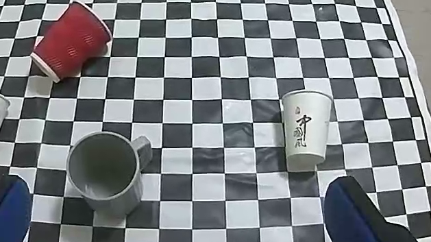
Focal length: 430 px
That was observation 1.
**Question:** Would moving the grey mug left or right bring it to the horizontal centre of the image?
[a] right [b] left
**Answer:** a

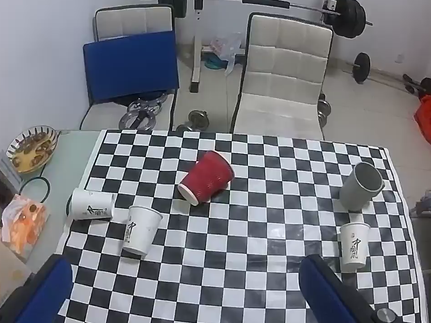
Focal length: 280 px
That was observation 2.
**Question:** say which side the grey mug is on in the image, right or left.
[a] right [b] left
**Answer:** a

